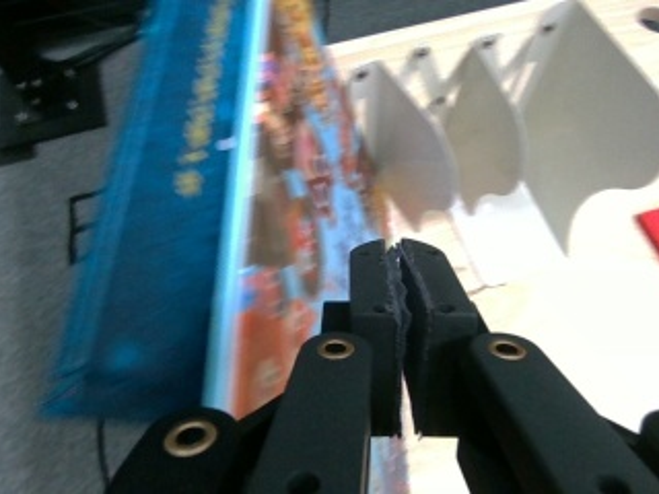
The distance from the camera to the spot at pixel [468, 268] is 399 millimetres.
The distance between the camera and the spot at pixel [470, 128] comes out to 354 millimetres.
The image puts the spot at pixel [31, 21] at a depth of 1428 millimetres.
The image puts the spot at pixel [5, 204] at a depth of 1246 millimetres.
